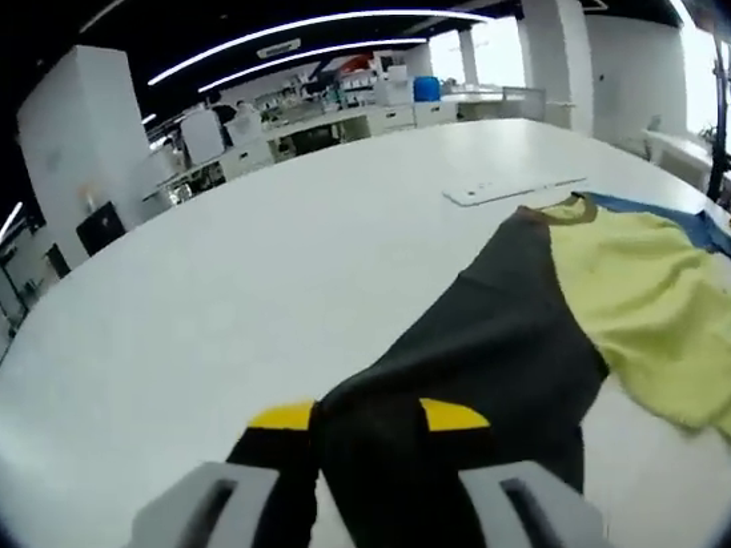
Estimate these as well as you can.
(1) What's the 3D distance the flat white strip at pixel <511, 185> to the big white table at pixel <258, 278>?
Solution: 37.0 cm
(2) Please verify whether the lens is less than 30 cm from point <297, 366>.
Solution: yes
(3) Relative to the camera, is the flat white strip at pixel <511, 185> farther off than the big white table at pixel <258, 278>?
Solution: yes
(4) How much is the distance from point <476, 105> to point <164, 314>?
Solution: 332.8 cm
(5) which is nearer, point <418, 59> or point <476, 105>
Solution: point <476, 105>
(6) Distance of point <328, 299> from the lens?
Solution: 24.1 cm
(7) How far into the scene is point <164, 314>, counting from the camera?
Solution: 27.5 cm
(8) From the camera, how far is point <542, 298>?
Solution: 18.6 cm
